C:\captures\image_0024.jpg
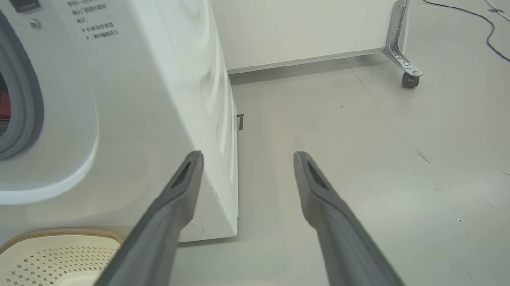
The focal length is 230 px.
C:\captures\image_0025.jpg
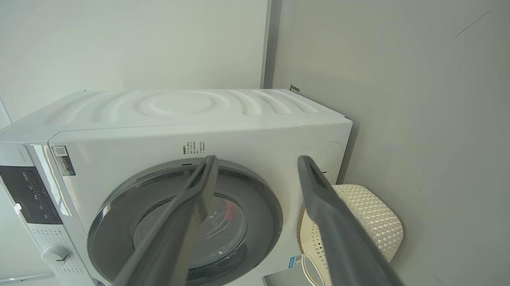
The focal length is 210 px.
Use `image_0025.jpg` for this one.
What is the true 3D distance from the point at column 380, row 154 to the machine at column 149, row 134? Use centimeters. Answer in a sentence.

The point at column 380, row 154 and the machine at column 149, row 134 are 49.7 centimetres apart.

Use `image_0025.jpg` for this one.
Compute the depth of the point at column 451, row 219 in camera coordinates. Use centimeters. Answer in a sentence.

The point at column 451, row 219 lies at roughly 34.1 centimetres from the camera.

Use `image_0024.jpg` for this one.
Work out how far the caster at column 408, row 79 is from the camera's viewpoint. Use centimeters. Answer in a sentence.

The caster at column 408, row 79 is at a depth of 71.5 centimetres.

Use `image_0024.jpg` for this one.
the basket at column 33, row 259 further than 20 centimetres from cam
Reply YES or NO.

YES.

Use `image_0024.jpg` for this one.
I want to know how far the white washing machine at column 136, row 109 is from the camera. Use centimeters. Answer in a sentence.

The camera's distance to the white washing machine at column 136, row 109 comes out to 21.4 centimetres.

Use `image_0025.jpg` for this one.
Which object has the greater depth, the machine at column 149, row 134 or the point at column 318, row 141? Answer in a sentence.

Of the pair the machine at column 149, row 134 and the point at column 318, row 141, the one farther out is the point at column 318, row 141.

